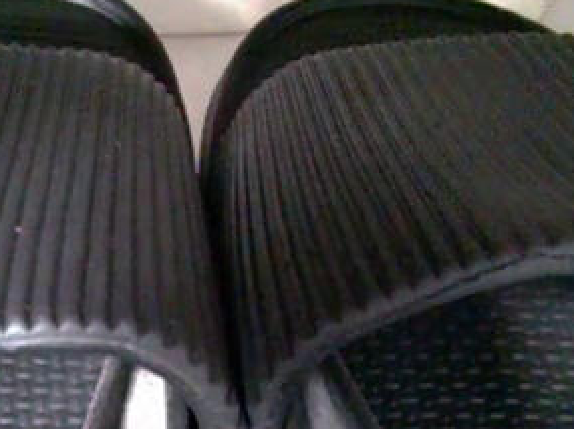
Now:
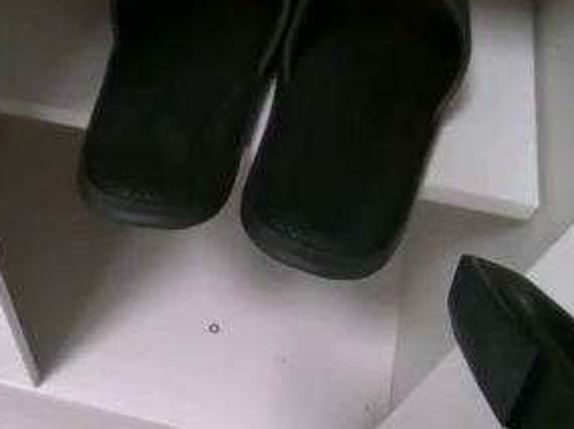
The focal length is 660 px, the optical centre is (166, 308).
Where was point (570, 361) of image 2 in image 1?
on the gripper
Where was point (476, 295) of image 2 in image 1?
on the gripper
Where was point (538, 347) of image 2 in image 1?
on the gripper
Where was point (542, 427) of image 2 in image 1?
on the gripper
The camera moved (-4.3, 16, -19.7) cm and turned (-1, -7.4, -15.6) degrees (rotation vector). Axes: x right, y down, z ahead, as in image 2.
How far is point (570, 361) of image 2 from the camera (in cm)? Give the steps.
Same point in image 1: it moves with the camera, so can't triangulate
Estimated depth: about 9.0 cm
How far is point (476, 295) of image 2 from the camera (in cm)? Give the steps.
Same point in image 1: it moves with the camera, so can't triangulate
Estimated depth: about 11.4 cm
